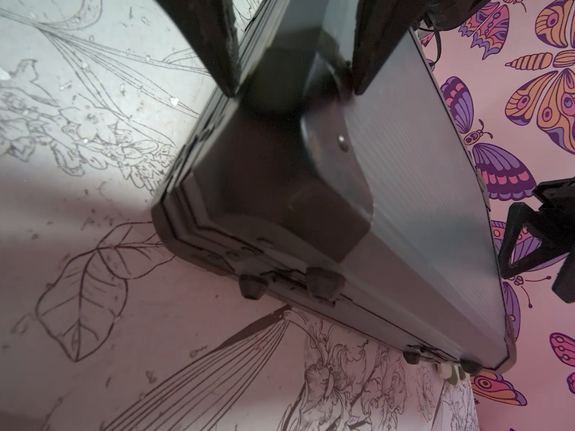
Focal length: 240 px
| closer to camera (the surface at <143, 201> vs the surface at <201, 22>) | surface at <201, 22> |
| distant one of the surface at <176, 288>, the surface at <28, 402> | surface at <176, 288> |
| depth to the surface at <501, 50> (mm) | 540 |
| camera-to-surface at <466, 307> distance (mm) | 147 |
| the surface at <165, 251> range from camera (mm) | 133 |
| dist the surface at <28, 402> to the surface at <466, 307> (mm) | 215 |
